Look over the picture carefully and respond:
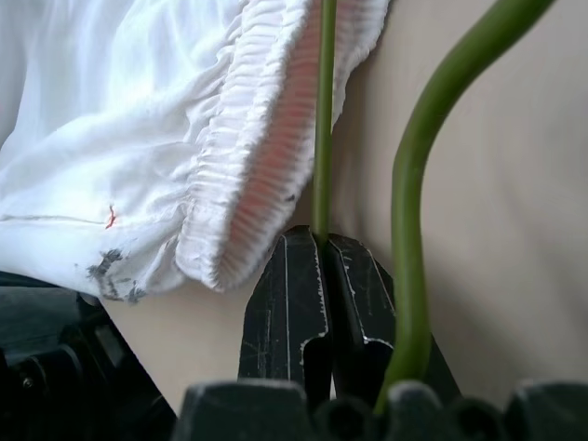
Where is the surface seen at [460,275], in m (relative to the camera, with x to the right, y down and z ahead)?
(0.036, 0.012, 0.081)

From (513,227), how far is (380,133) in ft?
0.118

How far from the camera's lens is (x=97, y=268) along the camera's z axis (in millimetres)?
104

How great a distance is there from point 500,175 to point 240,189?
2.20 inches

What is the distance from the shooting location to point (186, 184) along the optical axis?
0.310 feet

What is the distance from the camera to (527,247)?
0.242 feet

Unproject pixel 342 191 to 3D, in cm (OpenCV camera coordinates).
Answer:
(1.3, -0.8, 9.5)

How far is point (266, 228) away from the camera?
0.093m

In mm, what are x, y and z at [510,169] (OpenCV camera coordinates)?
(44, -10, 75)

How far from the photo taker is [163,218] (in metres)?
0.096

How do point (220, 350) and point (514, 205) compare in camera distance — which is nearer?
point (514, 205)

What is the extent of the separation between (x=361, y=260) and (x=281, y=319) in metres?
0.020

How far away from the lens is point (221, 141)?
0.286 ft

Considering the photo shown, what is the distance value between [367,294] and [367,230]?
0.100 feet

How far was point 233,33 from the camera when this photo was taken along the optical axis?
9.2 cm

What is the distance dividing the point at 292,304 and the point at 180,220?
45 mm

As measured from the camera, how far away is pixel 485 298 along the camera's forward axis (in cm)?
7.8

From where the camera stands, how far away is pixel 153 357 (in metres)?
0.127

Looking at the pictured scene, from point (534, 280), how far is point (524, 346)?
1.3 centimetres

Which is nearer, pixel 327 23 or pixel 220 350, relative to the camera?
pixel 327 23
